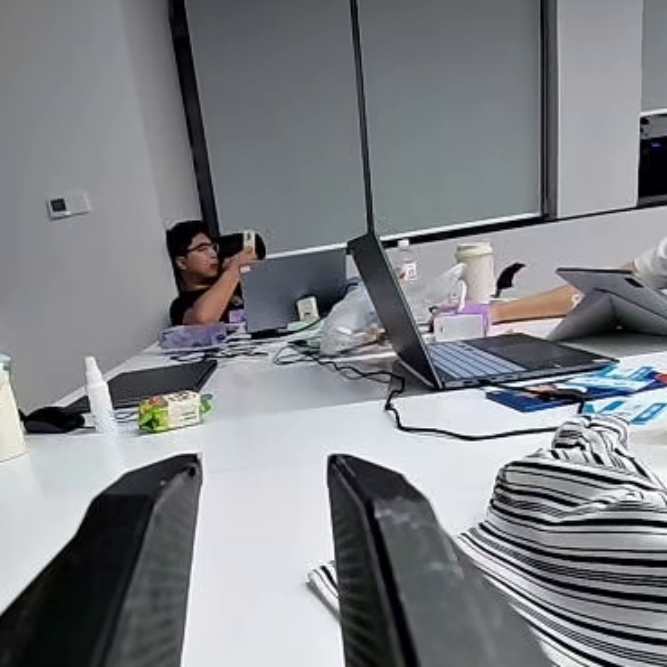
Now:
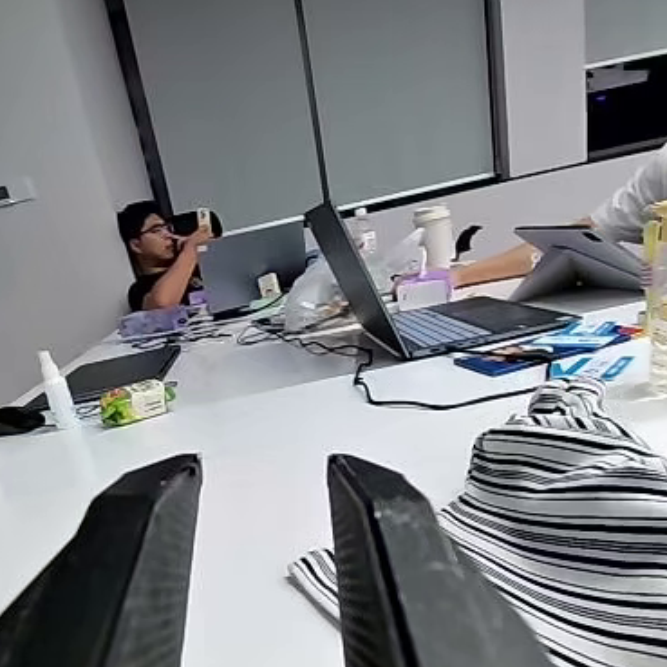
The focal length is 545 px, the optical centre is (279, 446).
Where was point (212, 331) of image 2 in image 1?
[249, 349]
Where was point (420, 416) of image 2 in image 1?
[448, 445]
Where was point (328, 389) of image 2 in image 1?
[358, 412]
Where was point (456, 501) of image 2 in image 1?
[476, 528]
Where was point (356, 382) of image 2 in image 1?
[387, 408]
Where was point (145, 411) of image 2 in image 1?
[180, 420]
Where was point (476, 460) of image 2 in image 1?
[498, 490]
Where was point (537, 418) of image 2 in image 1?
[556, 452]
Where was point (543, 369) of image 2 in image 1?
[575, 408]
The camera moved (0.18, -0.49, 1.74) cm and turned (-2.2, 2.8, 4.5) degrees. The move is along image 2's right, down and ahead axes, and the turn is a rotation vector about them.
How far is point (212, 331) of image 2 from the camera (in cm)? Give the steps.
In image 1: (249, 349)
Lens distortion: small
Without the rotation = (249, 349) rotated by (2.2, -2.8, -4.5) degrees = (213, 331)
Shift in x = 213 - 212 = 1 px, too small to triangulate
Depth ~ 132.4 cm
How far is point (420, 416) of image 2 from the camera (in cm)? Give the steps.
In image 1: (448, 445)
Lens distortion: small
Without the rotation = (448, 445) rotated by (2.2, -2.8, -4.5) degrees = (418, 412)
Shift in y = 412 - 416 = -4 px, too small to triangulate
Depth ~ 55.8 cm
